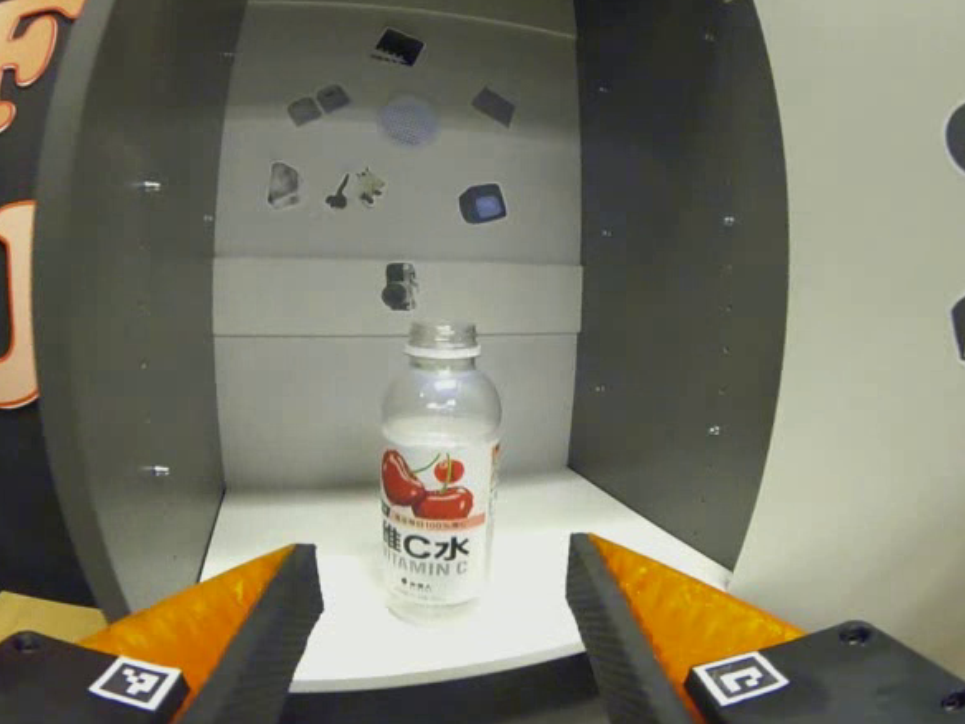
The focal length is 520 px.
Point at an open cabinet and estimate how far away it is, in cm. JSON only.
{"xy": [162, 257], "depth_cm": 26.9}
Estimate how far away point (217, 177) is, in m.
0.414
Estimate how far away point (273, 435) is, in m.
0.447
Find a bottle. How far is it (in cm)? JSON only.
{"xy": [438, 475], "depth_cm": 24.1}
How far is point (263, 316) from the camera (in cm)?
44.0
